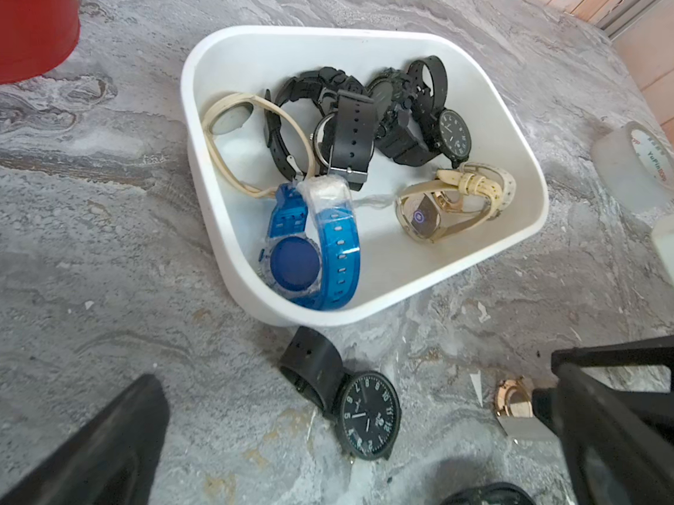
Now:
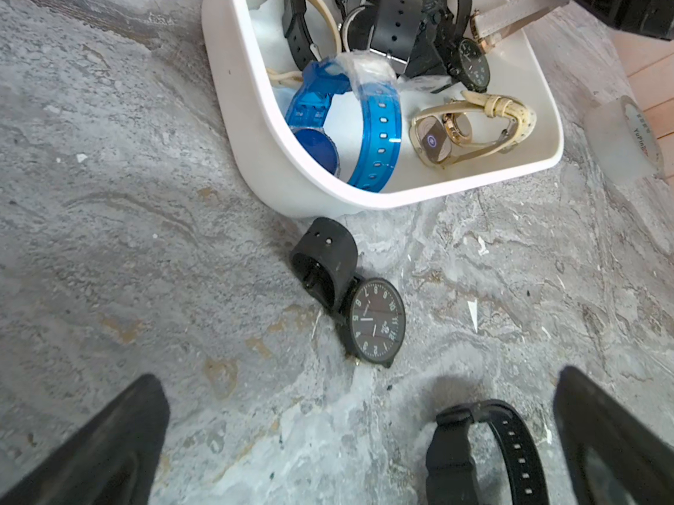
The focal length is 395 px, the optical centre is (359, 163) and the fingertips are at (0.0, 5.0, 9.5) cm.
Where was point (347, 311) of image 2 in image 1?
[338, 410]
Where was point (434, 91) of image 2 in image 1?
[418, 165]
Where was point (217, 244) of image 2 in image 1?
[212, 362]
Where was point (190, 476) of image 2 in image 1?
out of view
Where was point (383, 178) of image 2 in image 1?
[350, 291]
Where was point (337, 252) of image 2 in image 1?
[316, 362]
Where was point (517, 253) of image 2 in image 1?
[523, 312]
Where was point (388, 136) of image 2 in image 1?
[347, 254]
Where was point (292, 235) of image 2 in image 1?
[283, 339]
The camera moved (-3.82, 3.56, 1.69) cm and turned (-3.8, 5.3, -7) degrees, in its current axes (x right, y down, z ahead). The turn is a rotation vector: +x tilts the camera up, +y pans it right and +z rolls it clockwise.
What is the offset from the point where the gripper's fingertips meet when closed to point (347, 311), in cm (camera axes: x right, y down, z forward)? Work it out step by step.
Match in image 1: (338, 410)
Lens distortion: small
With the camera's turn undone = (338, 410) rotated by (3.8, -5.3, 7) degrees = (275, 371)
Parallax in x = 275 − 347 = -72 px
Pixels from centre = 275 − 359 = -84 px
Depth = (focal length × move right − pixels from centre × move ahead) / parallax = (395 × (-3.82) − (-84) × 1.69) / (-72) = (-1508.9 − (-141.96)) / (-72) = -1366.94 / (-72) = 19.0 cm
Right of the camera ≈ -0.6 cm
Down from the camera ≈ 6.7 cm
From the fingertips = (right, down, depth) − fingertips = (-0.6, 6.7, 19.0) − (0.0, 5.0, 9.5) = (-0.6, 1.7, 9.5) cm
Between the fingers? no
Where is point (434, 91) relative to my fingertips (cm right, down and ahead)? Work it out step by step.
Match in image 1: (418, 165)
Lens distortion: small, but non-square pixels can throw off triangulation
Estimated depth ≈ 30.7 cm
Right of the camera ≈ 5.8 cm
Down from the camera ≈ -5.2 cm
From the fingertips = (right, down, depth) − fingertips = (5.8, -5.2, 30.7) − (0.0, 5.0, 9.5) = (5.8, -10.2, 21.2) cm
Between the fingers? no
